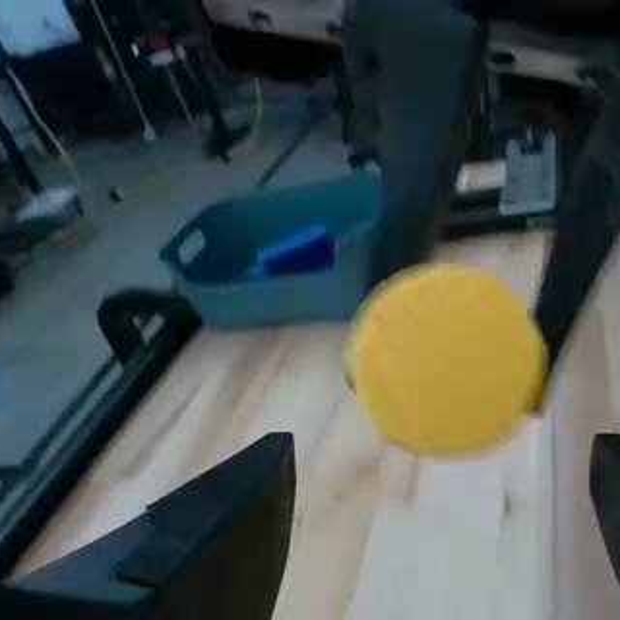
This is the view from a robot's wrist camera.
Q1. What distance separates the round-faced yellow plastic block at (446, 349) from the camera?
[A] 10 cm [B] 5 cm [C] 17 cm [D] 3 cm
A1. [A] 10 cm

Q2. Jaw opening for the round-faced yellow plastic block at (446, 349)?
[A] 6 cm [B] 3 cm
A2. [B] 3 cm

